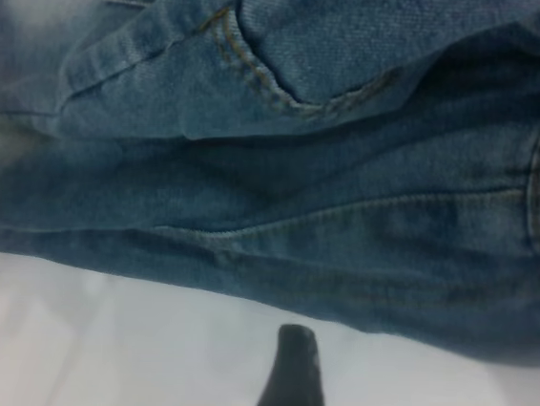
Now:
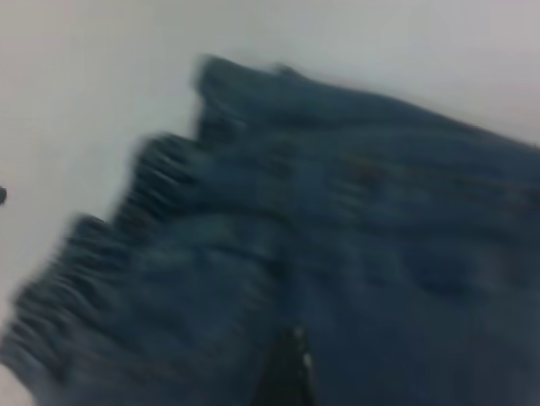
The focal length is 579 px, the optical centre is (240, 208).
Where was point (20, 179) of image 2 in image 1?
out of view
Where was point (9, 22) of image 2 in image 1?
out of view
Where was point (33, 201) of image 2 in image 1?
out of view
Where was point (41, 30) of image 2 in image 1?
out of view
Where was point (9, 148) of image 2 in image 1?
out of view
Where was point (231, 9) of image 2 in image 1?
out of view
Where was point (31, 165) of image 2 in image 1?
out of view
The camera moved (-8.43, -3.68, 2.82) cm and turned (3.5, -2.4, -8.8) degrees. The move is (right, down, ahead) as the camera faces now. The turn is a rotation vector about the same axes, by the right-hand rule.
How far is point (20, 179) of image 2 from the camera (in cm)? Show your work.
Match in image 1: out of view, so can't triangulate
Depth by eye: about 49.5 cm
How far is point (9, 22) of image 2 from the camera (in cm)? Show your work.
Match in image 1: out of view, so can't triangulate
Depth by eye: about 58.6 cm
